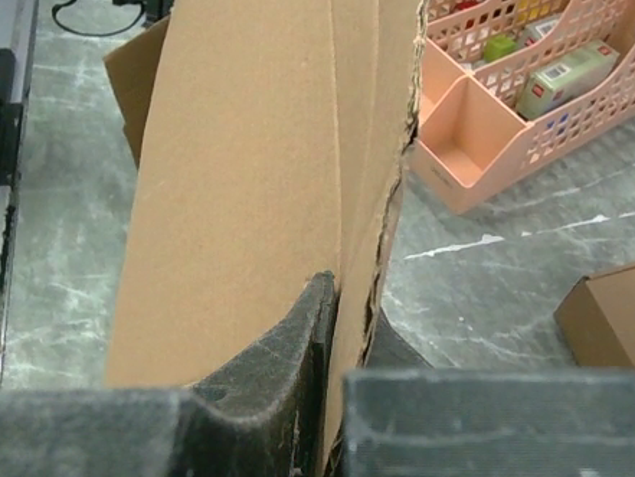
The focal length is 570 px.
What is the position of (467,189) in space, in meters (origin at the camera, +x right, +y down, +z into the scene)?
(0.136, -0.044, 0.504)

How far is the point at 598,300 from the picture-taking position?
418 mm

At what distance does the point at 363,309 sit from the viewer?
10.9cm

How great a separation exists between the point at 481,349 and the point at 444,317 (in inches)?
1.58

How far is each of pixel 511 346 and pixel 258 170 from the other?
1.119 feet

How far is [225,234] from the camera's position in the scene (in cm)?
20.0

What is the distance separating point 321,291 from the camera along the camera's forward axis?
135 mm

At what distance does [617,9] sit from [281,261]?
1.970ft

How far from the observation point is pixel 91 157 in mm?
572

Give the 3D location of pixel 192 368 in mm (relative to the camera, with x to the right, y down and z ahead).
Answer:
(-40, 42, 187)

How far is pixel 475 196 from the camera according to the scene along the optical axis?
0.529 m

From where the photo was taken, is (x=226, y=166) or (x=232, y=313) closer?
(x=232, y=313)

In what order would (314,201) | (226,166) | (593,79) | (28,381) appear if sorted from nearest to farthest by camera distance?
(314,201) < (226,166) < (28,381) < (593,79)

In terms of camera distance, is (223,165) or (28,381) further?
(28,381)

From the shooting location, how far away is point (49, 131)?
591 millimetres

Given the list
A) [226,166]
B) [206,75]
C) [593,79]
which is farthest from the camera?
[593,79]

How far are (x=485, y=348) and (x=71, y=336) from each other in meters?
0.333

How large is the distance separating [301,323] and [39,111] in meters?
0.591

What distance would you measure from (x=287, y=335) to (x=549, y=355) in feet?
1.351

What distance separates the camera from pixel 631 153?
0.590 meters

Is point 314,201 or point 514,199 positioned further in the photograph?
point 514,199

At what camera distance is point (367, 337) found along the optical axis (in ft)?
0.330

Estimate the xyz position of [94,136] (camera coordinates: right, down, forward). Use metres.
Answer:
(-0.224, -0.103, 0.588)
